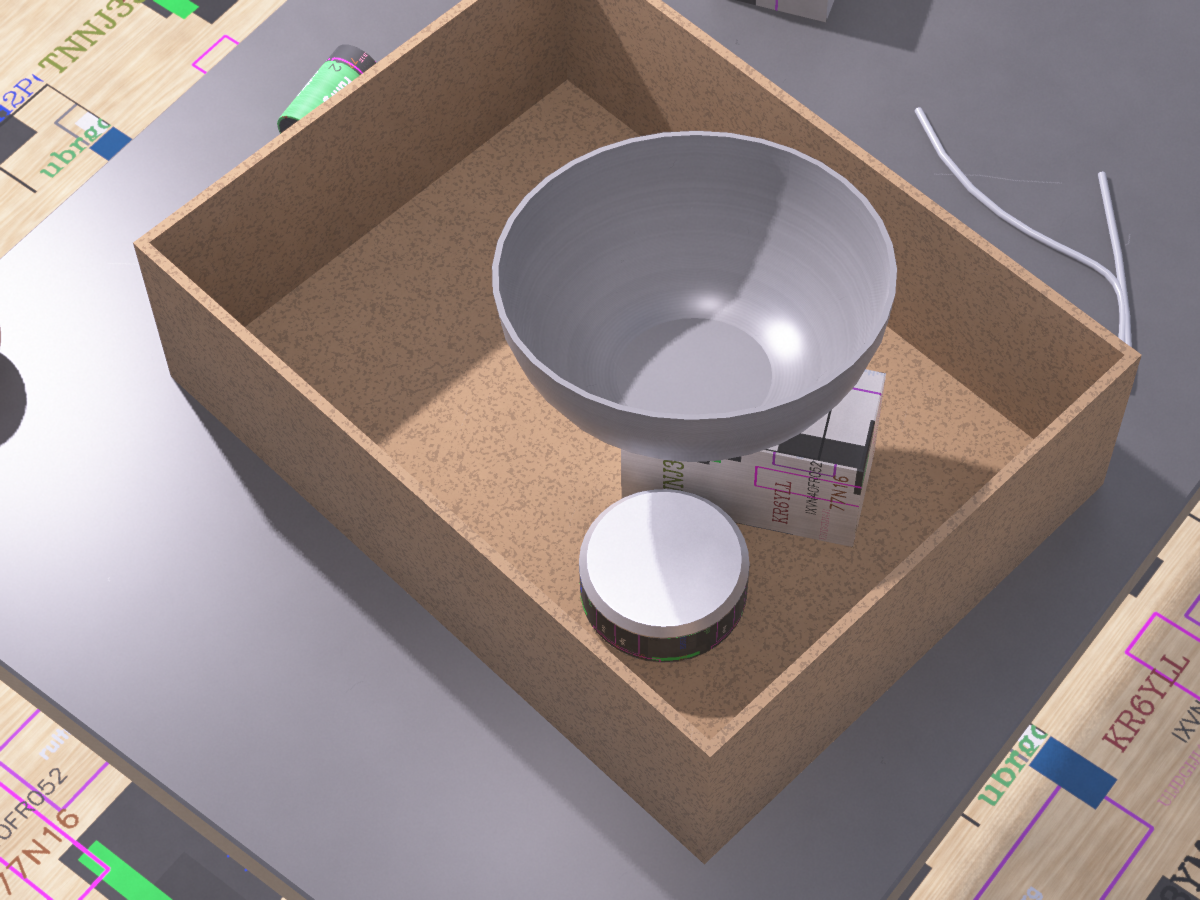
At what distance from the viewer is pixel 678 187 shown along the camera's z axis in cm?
127.5

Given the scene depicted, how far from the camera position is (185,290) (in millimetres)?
1246

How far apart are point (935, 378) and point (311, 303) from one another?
0.342 m

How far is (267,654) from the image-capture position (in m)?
1.272

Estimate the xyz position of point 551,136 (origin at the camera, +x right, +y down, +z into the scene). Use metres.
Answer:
(-0.028, -0.179, 1.443)

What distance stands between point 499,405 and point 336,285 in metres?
0.121

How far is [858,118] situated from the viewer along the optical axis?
4.761 feet

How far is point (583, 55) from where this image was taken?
1.432 m

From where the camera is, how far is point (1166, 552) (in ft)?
7.562

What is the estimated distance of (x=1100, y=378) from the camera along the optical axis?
1.210 m

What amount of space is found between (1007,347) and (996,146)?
191 mm

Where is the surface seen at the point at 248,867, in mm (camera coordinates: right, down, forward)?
(-172, 204, 1235)

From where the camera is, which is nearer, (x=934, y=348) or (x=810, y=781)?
(x=810, y=781)

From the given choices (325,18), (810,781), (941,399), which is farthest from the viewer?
(325,18)

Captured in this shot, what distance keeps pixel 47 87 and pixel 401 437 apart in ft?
4.637

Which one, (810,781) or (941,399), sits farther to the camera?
(941,399)

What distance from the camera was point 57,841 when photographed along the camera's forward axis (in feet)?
7.114
